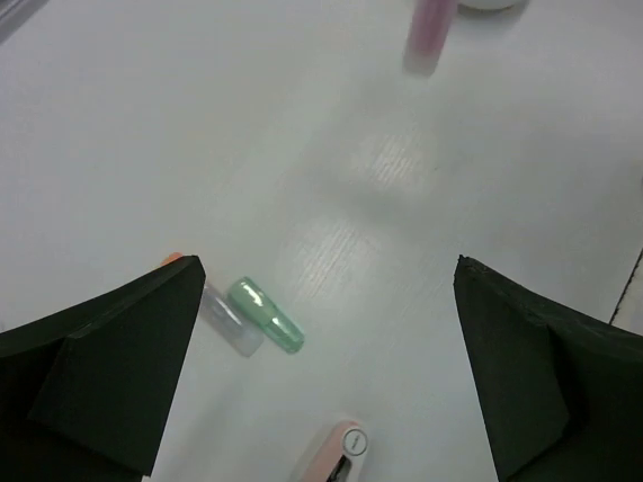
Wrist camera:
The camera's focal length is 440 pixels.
- With respect to the green highlighter at (267, 317), what is the relative position of the pink-purple highlighter at (436, 3) along the camera's left/right, up/down and forward/back axes? Give it in centimetres. Roughly is fine.
- right 13 cm, up 22 cm, back 14 cm
- In the wrist camera image, does the small pinkish block at (337, 454) need to be moved right or left to be at the pink-purple highlighter at (436, 3)?
- right
- The green highlighter at (267, 317) stays where it is. Does the small pinkish block at (337, 454) need to move up or down in the image to get there?
- up
